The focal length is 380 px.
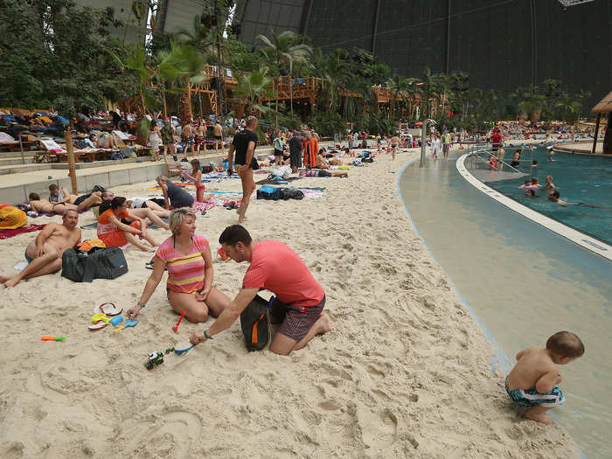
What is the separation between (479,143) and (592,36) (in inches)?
2332

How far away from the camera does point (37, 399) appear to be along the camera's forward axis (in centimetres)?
248

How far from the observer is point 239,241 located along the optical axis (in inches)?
109

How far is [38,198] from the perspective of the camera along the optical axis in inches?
318

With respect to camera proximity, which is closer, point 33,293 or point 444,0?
point 33,293

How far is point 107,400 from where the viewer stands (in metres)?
2.53

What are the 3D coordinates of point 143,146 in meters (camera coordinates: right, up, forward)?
(-6.65, 3.41, 15.38)

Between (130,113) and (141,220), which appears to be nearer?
(141,220)

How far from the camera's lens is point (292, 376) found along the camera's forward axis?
9.12 ft

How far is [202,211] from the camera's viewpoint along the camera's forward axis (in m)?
7.92

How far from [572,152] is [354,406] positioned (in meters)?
32.6

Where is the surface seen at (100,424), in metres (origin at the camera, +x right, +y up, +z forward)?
(-1.27, -1.21, 2.32)

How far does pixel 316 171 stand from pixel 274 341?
10895 mm

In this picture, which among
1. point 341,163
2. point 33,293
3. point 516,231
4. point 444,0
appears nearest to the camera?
point 33,293

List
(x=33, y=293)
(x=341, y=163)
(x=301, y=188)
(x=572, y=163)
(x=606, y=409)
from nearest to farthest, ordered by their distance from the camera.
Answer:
(x=606, y=409) < (x=33, y=293) < (x=301, y=188) < (x=341, y=163) < (x=572, y=163)

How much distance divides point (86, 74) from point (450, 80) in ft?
160

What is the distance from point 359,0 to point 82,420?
66156 millimetres

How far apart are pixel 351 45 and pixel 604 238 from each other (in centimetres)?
6144

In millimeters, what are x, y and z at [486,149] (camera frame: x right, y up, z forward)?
(10214, 4551, 21219)

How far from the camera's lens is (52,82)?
588 inches

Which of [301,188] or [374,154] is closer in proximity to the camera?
[301,188]

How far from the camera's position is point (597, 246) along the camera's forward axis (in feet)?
17.6

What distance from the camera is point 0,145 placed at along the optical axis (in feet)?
39.2
